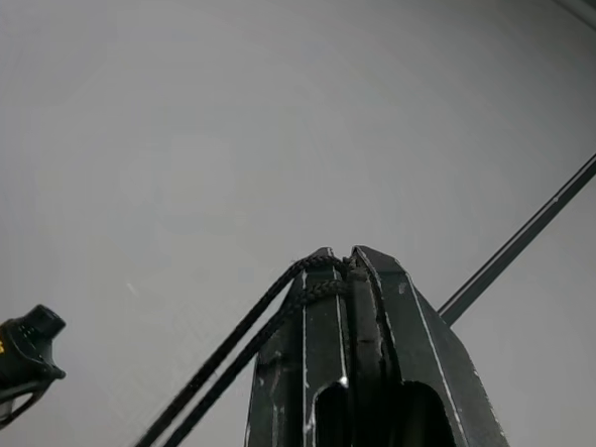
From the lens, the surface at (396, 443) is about 0.061 metres away.
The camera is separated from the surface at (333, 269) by 0.085 metres.
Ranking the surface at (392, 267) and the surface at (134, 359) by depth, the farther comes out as the surface at (134, 359).
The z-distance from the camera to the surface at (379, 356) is 0.066 metres.
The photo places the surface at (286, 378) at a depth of 0.063 metres.
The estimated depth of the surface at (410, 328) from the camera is 0.068 metres.
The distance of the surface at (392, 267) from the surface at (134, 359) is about 0.440 metres.
